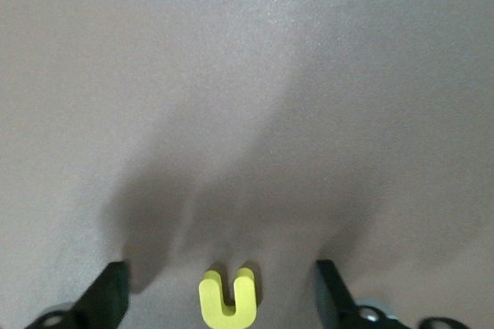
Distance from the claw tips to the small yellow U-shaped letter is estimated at 0.9 inches.
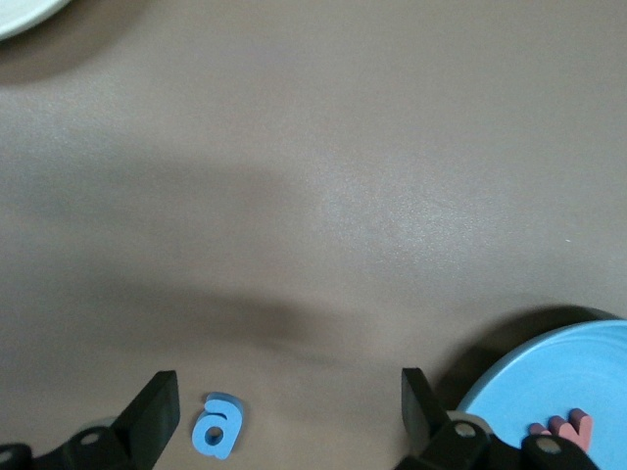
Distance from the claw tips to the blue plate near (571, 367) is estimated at 7.0 inches.
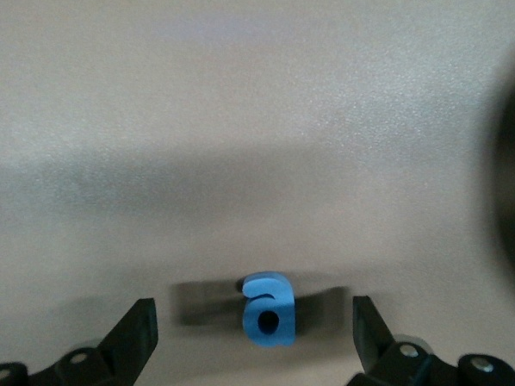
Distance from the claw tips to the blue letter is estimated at 0.4 inches.
